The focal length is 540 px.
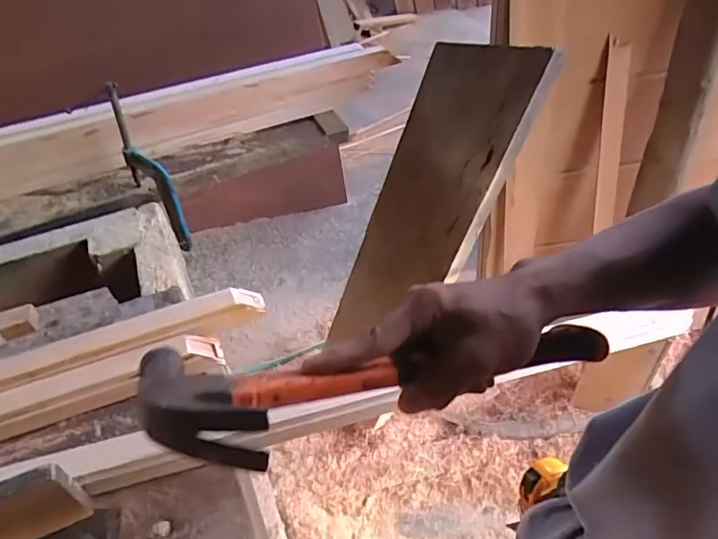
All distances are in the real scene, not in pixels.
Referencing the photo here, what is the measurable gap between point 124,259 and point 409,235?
586 mm

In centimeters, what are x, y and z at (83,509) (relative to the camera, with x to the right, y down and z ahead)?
(-28.3, 24.6, 55.1)

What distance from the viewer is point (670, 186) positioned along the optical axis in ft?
3.828

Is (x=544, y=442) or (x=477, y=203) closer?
(x=477, y=203)

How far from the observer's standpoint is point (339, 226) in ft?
6.655

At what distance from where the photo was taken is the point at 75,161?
3.603 feet

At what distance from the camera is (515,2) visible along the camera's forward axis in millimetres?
925

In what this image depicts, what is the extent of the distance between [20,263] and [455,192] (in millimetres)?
834

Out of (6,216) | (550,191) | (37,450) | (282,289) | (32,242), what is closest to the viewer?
(37,450)

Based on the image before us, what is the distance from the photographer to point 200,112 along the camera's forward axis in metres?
1.125

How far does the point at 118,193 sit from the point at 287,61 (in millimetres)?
440

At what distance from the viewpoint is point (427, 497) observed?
1.311 m

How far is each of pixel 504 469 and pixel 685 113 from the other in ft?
2.910

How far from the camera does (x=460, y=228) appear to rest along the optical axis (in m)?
1.145

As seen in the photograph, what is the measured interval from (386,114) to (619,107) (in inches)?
52.68

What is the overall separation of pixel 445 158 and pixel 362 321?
17.95 inches

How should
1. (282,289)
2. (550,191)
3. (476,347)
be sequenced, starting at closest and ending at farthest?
1. (476,347)
2. (550,191)
3. (282,289)

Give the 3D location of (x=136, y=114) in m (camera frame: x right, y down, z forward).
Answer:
(-0.444, -0.309, 1.073)

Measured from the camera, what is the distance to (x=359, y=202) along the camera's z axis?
2.147 m

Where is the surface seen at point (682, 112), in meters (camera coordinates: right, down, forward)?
(0.646, -0.313, 1.074)

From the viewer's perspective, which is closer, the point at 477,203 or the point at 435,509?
the point at 477,203

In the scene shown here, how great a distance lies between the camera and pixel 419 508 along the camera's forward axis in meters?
1.302

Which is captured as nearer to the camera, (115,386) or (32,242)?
(115,386)
